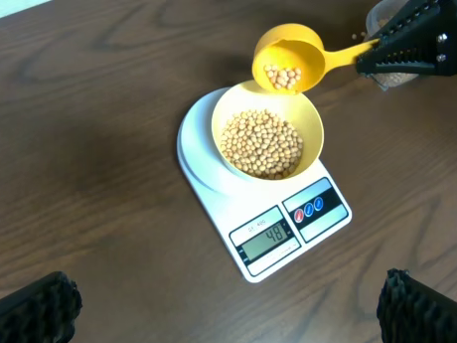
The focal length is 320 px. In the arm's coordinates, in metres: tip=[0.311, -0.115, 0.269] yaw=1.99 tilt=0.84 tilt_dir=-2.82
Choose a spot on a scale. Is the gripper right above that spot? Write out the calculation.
Scale: at (221, 203)
Where the gripper would land: (201, 303)
Gap right in the picture ≈ 0.017 m
Gap up in the picture ≈ 0.107 m
Picture right, in the arm's axes = (cos(yaw), sin(yaw)) = (cos(1.99), sin(1.99)) = (-0.407, 0.913)
Picture up, in the arm's axes = (-sin(yaw), cos(yaw)) = (-0.913, -0.407)
Move = gap right · picture right + gap up · picture up = 0.017 · (-0.407, 0.913) + 0.107 · (-0.913, -0.407) = (-0.105, -0.028) m
New position = tip + move = (0.311, -0.115) + (-0.105, -0.028) = (0.206, -0.143) m
Distance to move = √((-0.105)² + (-0.028)²) = 0.109 m
Lined up (within 0.02 m)? 0.109 ≥ 0.02, so no
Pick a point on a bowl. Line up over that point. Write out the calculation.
Bowl: at (314, 123)
Where the gripper would land: (201, 303)
Gap right in the picture ≈ 0.113 m
Gap up in the picture ≈ 0.186 m
Picture right, in the arm's axes = (cos(yaw), sin(yaw)) = (cos(1.99), sin(1.99)) = (-0.407, 0.913)
Picture up, in the arm's axes = (-sin(yaw), cos(yaw)) = (-0.913, -0.407)
Move = gap right · picture right + gap up · picture up = 0.113 · (-0.407, 0.913) + 0.186 · (-0.913, -0.407) = (-0.216, 0.027) m
New position = tip + move = (0.311, -0.115) + (-0.216, 0.027) = (0.095, -0.088) m
Distance to move = √((-0.216)² + 0.027²) = 0.218 m
Lined up to begin with (within 0.02 m)? 0.218 ≥ 0.02, so no
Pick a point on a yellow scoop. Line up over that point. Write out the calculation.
Yellow scoop: at (288, 62)
Where the gripper would land: (201, 303)
Gap right in the picture ≈ 0.066 m
Gap up in the picture ≈ 0.204 m
Picture right, in the arm's axes = (cos(yaw), sin(yaw)) = (cos(1.99), sin(1.99)) = (-0.407, 0.913)
Picture up, in the arm's axes = (-sin(yaw), cos(yaw)) = (-0.913, -0.407)
Move = gap right · picture right + gap up · picture up = 0.066 · (-0.407, 0.913) + 0.204 · (-0.913, -0.407) = (-0.213, -0.023) m
New position = tip + move = (0.311, -0.115) + (-0.213, -0.023) = (0.098, -0.138) m
Distance to move = √((-0.213)² + (-0.023)²) = 0.214 m
Lined up to begin with (within 0.02 m)? 0.214 ≥ 0.02, so no
